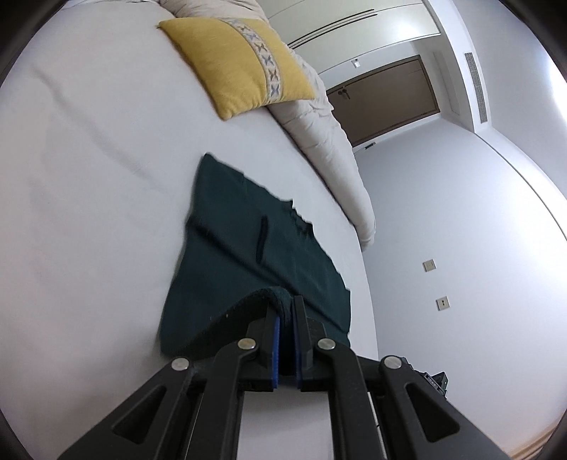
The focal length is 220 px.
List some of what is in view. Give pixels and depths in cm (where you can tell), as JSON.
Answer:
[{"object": "dark green knitted garment", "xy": [248, 248], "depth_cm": 32.3}, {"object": "wide white-sheeted bed", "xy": [89, 184]}]

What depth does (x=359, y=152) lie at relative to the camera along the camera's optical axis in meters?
2.663

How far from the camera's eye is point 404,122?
2.284 m

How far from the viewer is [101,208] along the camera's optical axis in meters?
0.153

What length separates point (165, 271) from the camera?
0.659 ft

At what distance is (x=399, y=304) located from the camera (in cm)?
139.0

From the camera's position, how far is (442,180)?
5.438 feet

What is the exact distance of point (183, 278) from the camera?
8.43 inches

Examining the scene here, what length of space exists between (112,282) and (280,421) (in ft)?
0.938

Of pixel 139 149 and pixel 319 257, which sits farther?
pixel 319 257

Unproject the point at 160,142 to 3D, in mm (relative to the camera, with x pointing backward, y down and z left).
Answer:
(-243, -143, 173)

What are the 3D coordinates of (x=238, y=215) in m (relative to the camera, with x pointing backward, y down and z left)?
(-0.325, -0.044, 0.070)

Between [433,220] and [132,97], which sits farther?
[433,220]

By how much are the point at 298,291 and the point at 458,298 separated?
1.417 m

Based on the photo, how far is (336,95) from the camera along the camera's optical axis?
2.172 meters

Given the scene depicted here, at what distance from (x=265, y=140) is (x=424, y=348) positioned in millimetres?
1493

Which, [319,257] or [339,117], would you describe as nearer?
[319,257]

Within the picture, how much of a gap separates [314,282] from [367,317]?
0.411 m
